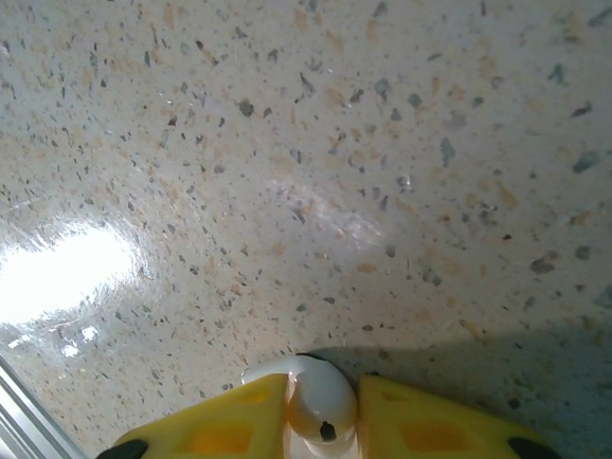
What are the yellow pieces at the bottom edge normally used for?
They are used for gripping and holding objects.

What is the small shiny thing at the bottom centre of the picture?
It looks like a white earbud with a small dark opening.

How much is the distance from the spot at (454, 31) to the spot at (328, 274) (centimeters)? Round it.
5 centimetres

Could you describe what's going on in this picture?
Two yellow gripper fingers reach in from the bottom edge, with a small glossy white earbud between their tips. Behind them is a shiny, pale surface speckled with grey and tan flecks. A bright light reflects on the left, and a metallic strip shows in the lower left corner.

